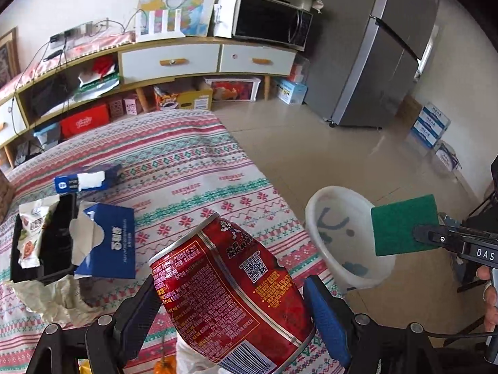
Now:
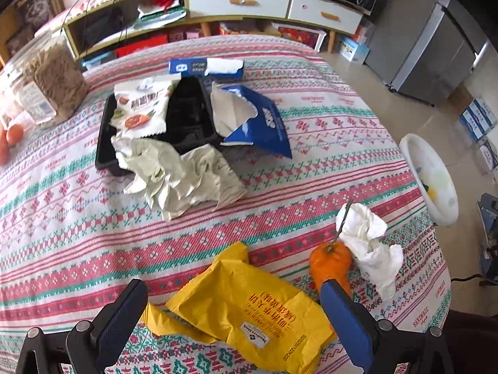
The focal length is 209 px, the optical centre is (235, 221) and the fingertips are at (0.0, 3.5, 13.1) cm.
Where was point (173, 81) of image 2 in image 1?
[51, 206]
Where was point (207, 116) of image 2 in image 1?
[71, 241]
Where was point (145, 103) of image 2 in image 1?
[37, 227]
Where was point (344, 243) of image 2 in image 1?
[175, 362]
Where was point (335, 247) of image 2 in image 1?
[169, 363]
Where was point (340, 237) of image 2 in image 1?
[176, 355]
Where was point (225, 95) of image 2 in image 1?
[84, 218]
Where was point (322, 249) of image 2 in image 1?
[160, 364]
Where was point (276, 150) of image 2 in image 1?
[118, 275]
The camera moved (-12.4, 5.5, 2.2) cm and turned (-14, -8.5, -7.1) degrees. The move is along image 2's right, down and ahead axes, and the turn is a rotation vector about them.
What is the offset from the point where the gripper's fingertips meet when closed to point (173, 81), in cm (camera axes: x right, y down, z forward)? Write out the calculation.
In image 1: (51, 206)
Lens distortion: too large to triangulate
Estimated depth ~ 17.2 cm
Right of the camera ~ -6.4 cm
Down from the camera ~ -14.4 cm
Offset = (right, down, depth) - fingertips = (-6.4, -14.4, 17.2) - (0.0, 3.5, 13.1) = (-6.4, -17.9, 4.1) cm
If I closed now, would that point be between the fingertips? no
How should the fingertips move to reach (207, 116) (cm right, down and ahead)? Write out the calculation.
In image 1: (71, 241)
Lens distortion: too large to triangulate
Estimated depth ~ 17.7 cm
Right of the camera ~ -2.7 cm
Down from the camera ~ -9.9 cm
Offset = (right, down, depth) - fingertips = (-2.7, -9.9, 17.7) - (0.0, 3.5, 13.1) = (-2.7, -13.4, 4.6) cm
If I closed now, would that point be between the fingertips? no
